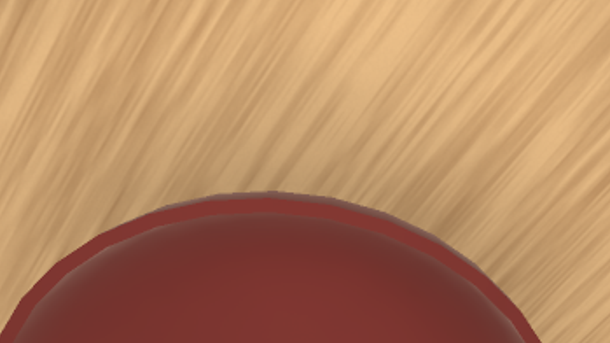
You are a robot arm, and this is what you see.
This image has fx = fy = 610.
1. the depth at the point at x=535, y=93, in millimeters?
141 millimeters
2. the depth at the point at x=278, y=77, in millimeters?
147 millimeters
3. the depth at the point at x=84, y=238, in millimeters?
169 millimeters
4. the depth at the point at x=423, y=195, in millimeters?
153 millimeters
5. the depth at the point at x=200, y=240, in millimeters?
151 millimeters
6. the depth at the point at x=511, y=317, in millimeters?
122 millimeters
